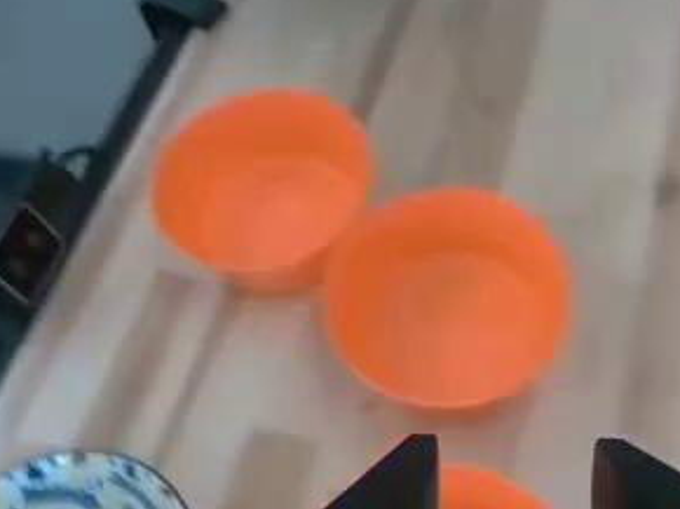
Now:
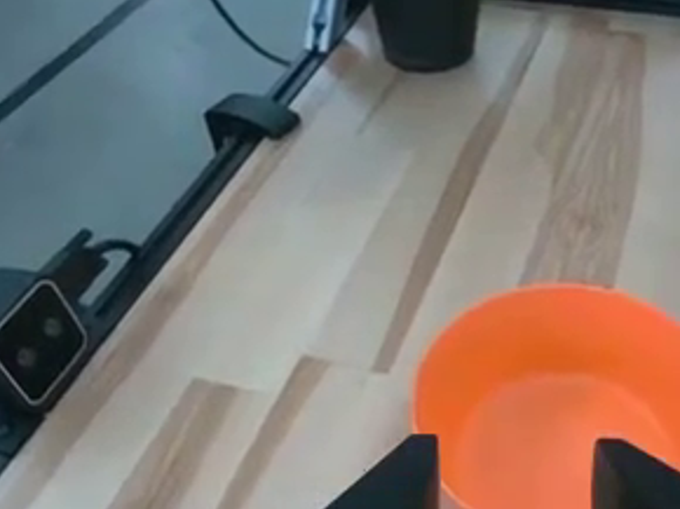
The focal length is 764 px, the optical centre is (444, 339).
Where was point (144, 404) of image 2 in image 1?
[119, 295]
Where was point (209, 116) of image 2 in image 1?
[144, 7]
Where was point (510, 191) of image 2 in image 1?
[420, 78]
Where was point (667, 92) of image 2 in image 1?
out of view
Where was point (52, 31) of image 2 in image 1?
out of view
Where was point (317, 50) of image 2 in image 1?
out of view
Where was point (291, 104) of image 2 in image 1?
out of view
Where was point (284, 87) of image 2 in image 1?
out of view
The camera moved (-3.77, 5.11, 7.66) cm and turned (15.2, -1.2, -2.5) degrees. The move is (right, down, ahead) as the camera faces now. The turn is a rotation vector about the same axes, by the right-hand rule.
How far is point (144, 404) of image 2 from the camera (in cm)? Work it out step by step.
Same point in image 1: (119, 295)
Lens distortion: small
Corrected for the turn = (119, 295) rotated by (-15.2, 1.2, 2.5) degrees = (130, 485)
Disparity in y = 485 − 404 = 81 px
Pixels from centre = 485 − 339 = 146 px
Depth = (focal length × move down − pixels from centre × move ahead) / disparity = (764 × 5.11 − 146 × 7.66) / 81 = (3904.04 − 1118.36) / 81 = 2785.68 / 81 = 34.4 cm
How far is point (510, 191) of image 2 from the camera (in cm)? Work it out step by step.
Same point in image 1: (420, 78)
Lens distortion: small
Corrected for the turn = (420, 78) rotated by (-15.2, 1.2, 2.5) degrees = (443, 290)
Disparity in y = 290 − 191 = 99 px
Pixels from centre = 290 − 339 = -49 px
Depth = (focal length × move down − pixels from centre × move ahead) / disparity = (764 × 5.11 − (-49) × 7.66) / 99 = (3904.04 − (-375.34)) / 99 = 4279.38 / 99 = 43.2 cm
